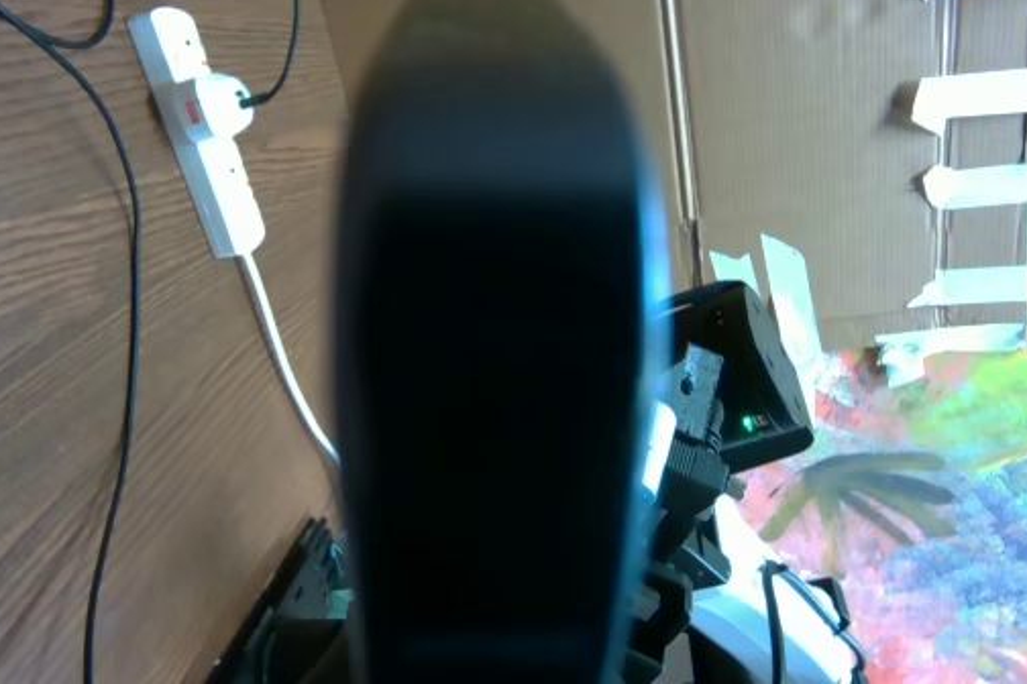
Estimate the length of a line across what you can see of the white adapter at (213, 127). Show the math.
Real span ~ 20.4 cm
Edges: (169, 9), (258, 246)
Span in the image = sqrt((258 - 169)**2 + (246 - 9)**2) = 253 px
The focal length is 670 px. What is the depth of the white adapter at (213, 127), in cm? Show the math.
Depth = focal length * real span / span in the image = 670 * 20.4 / 253 = 54.0 cm
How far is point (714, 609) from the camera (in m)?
0.337
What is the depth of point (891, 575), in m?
1.096
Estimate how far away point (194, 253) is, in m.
0.561
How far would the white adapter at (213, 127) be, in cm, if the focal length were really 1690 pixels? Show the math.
Depth = focal length * real span / span in the image = 1690 * 20.4 / 253 = 136.3 cm
